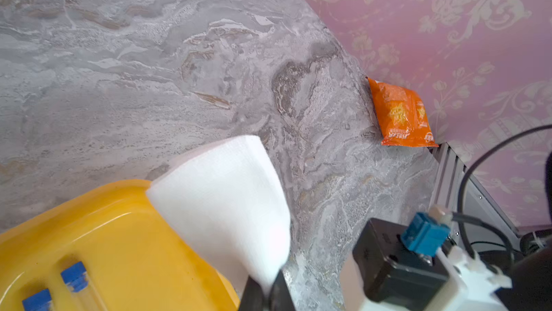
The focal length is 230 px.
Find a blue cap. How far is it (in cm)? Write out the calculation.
Position in the image: (73, 274)
Edge pixels: (70, 267), (83, 289)
Size in the image = √((83 − 70)² + (289 − 267)²) = 26 px
Actual size ≈ 2.1 cm
Distance from the camera = focal length × actual size / size in the image = 230 × 2.1 / 26 = 18.6 cm
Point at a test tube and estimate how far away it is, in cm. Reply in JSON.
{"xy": [38, 304], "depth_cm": 18.1}
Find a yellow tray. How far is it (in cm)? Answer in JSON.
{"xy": [171, 302], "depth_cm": 22.5}
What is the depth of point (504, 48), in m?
0.408
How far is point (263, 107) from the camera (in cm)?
35.4
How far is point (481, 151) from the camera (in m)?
0.524
